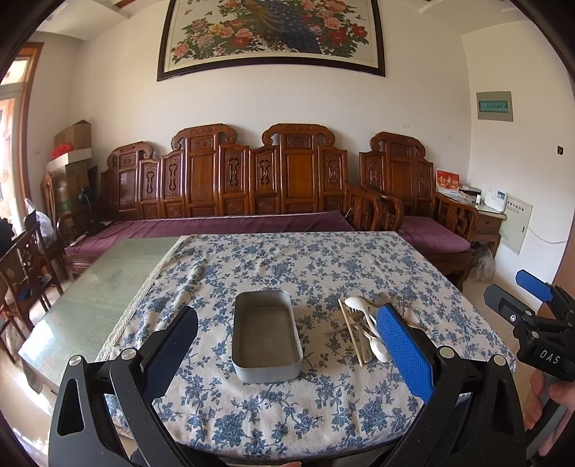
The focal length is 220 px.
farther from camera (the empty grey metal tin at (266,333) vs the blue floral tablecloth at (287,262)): blue floral tablecloth
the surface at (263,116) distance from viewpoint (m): 1.4
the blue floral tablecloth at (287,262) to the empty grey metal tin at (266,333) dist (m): 0.3
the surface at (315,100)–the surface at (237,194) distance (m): 0.9
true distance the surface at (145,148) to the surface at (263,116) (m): 1.0
